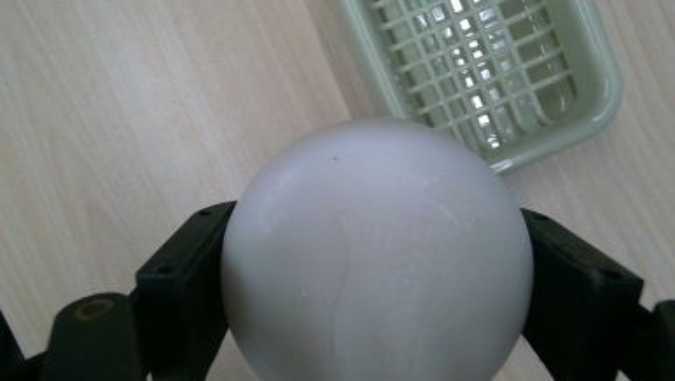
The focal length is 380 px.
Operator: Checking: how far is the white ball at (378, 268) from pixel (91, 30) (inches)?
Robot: 7.7
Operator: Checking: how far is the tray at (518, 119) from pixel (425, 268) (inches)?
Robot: 5.1
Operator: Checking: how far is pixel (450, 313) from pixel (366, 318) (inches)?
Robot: 0.6
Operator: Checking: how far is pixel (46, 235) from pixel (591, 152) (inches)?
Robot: 10.6
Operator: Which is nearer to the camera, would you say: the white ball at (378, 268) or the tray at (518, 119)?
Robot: white ball
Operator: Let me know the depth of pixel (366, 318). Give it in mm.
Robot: 66
